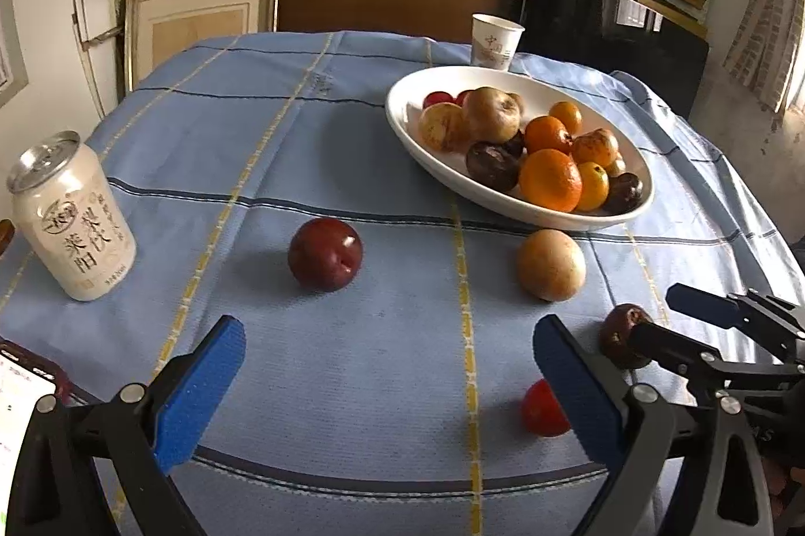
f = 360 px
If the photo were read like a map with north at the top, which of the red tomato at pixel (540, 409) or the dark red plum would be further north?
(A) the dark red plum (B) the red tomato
(A) the dark red plum
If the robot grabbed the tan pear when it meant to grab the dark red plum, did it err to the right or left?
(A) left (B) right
(B) right
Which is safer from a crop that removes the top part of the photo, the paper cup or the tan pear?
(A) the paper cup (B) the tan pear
(B) the tan pear
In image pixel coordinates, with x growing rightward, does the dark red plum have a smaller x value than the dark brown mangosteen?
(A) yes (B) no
(A) yes
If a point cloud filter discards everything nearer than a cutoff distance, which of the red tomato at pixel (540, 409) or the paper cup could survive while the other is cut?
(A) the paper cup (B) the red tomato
(A) the paper cup
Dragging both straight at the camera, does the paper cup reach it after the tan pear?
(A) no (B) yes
(B) yes
